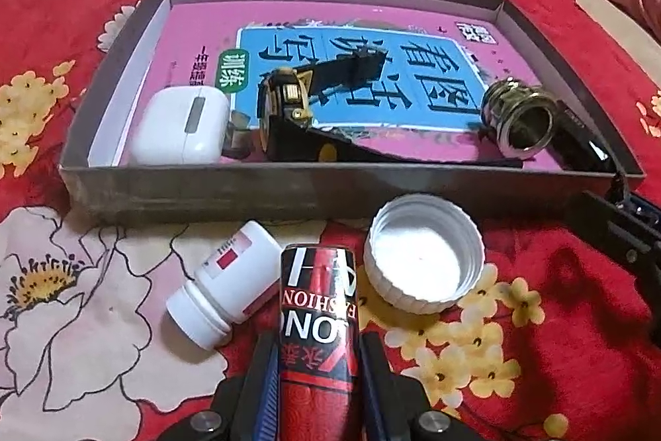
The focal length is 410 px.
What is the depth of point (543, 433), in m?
0.14
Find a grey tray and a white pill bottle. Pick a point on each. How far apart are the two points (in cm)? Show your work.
Grey tray: at (261, 200), depth ≈ 16.9 cm
White pill bottle: at (224, 283), depth ≈ 14.0 cm
Gap across the image ≈ 3.3 cm
Depth gap = 16.9 − 14.0 = 2.9 cm
Straight-line distance = √(gap across the image² + depth gap²) = √(3.3² + 2.9²) = 4.4 cm
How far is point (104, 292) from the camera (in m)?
0.15
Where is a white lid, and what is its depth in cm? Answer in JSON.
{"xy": [424, 261], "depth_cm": 16.9}
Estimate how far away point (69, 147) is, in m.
0.15
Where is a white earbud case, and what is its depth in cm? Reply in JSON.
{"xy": [181, 128], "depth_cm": 17.2}
